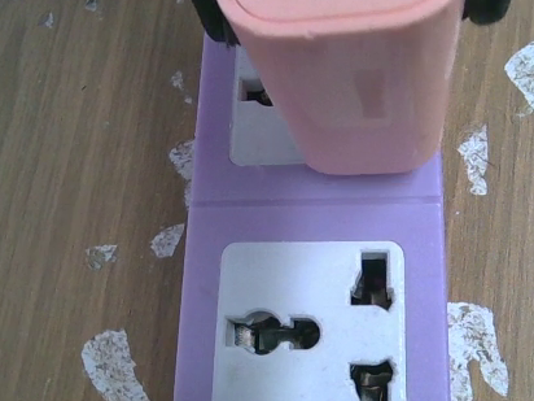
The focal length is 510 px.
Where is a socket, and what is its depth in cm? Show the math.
Location: (310, 360)
Opposite edges: (217, 338), (405, 338)
Span in pixels = 405 - 217 = 188 px
Real span ~ 3.3 cm
Depth = focal length * real span / span in pixels = 510 * 3.3 / 188 = 9.0 cm
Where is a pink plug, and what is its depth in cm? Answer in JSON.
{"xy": [348, 27], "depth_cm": 5.3}
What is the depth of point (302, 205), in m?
0.094
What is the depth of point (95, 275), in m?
0.134
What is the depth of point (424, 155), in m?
0.087
